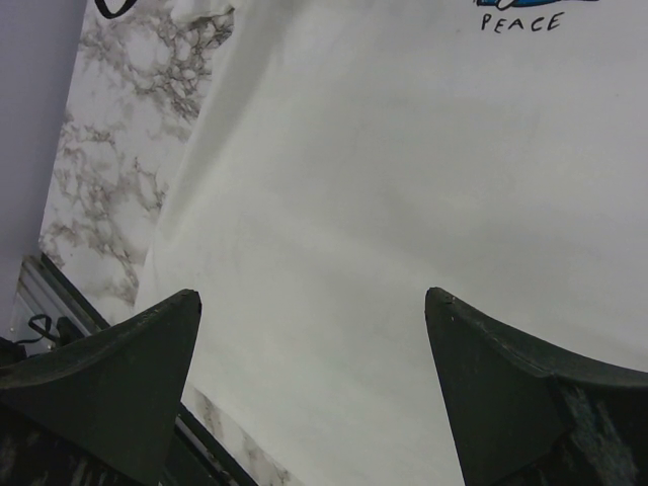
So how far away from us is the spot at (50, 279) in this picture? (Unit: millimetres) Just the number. 645
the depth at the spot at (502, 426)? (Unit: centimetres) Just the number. 8.4
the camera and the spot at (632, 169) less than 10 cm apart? no
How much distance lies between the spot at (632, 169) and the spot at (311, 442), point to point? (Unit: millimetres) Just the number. 291
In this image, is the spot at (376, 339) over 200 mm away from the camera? yes
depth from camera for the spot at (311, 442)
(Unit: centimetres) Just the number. 32.4
